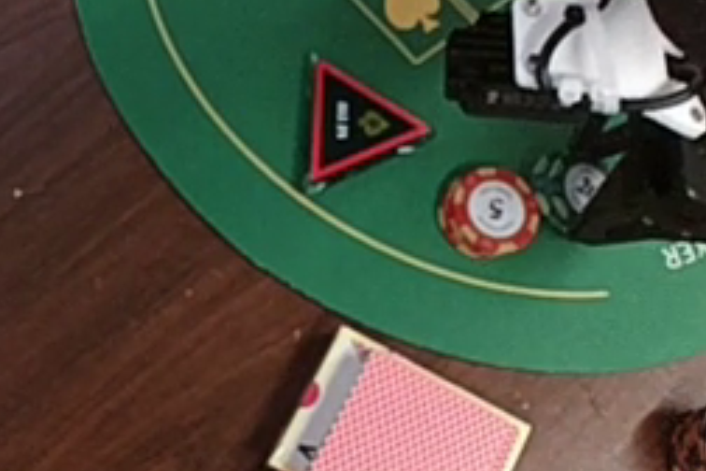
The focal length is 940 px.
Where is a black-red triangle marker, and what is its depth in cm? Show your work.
Position in the image: (360, 130)
Opposite edges: (312, 124), (429, 130)
Size in pixels = sqrt((429 - 312)^2 + (130 - 124)^2) = 117 px
True size ≈ 5.4 cm
Depth = focal length * true size / size in pixels = 940 * 5.4 / 117 = 43.4 cm
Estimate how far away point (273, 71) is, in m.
0.441
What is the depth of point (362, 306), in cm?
40.6
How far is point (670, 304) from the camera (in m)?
0.411
